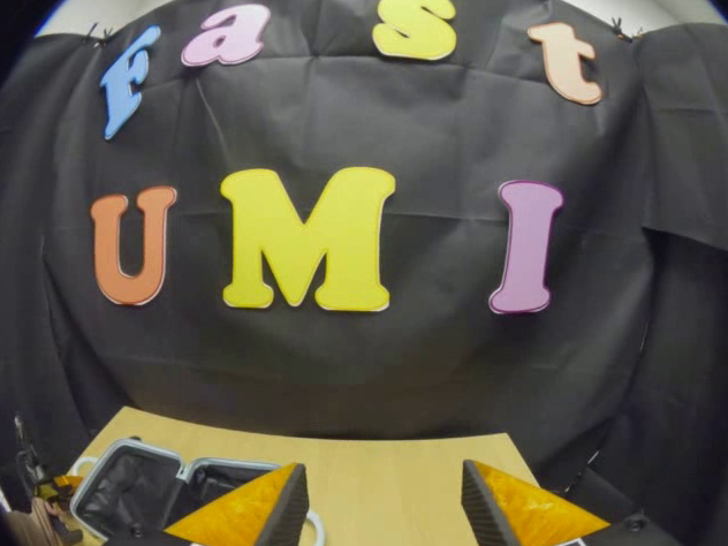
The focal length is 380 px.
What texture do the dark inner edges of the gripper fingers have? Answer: They are lined with a row of fine ridges.
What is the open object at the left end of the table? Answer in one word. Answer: Suitcase
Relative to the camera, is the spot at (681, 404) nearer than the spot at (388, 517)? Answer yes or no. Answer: no
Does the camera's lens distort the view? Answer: Yes, it's a wide-angle view that bends straight lines into curves, especially near the edges.
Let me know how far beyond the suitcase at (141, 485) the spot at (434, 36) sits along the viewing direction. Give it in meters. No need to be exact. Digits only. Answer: 0.16
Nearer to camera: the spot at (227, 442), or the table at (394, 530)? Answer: table at (394, 530)
